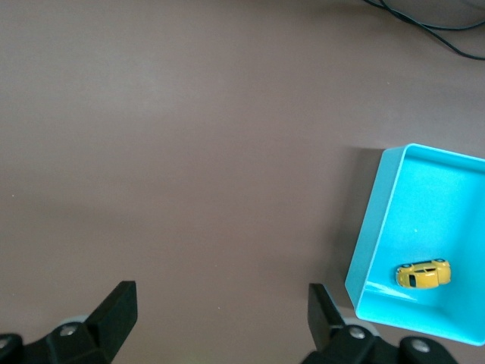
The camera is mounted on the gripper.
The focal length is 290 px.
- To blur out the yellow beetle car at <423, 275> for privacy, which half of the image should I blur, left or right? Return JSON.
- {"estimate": "right"}
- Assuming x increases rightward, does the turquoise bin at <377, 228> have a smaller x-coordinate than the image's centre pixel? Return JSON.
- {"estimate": "no"}
